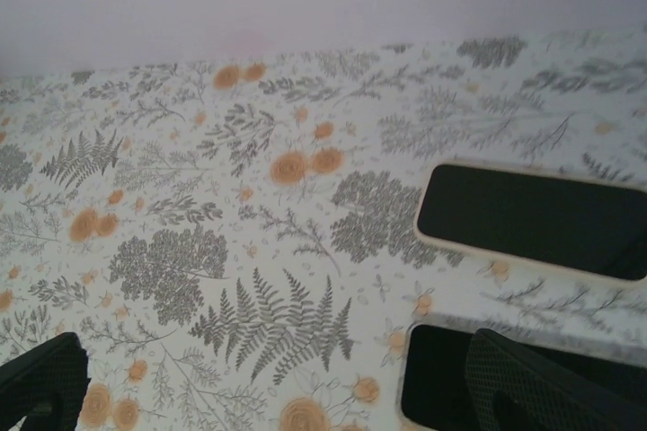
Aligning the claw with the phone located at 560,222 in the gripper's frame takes 20.1 cm to the right and 4.9 cm down.
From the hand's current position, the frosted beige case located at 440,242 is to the right.
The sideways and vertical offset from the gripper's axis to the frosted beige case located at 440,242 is 12.6 cm to the right and 7.6 cm down.
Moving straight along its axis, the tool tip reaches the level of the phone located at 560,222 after 18.3 cm.
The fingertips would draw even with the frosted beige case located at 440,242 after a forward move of 19.9 cm.
